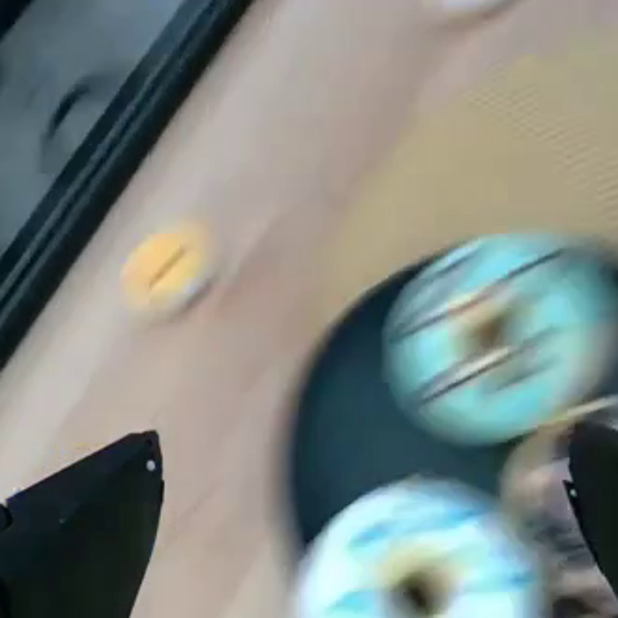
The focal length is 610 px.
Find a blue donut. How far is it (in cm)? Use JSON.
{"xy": [505, 320], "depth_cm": 23.7}
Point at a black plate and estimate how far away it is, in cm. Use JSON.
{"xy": [363, 449], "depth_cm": 27.4}
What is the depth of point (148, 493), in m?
0.097
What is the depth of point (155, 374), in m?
0.338
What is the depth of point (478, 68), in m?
0.349
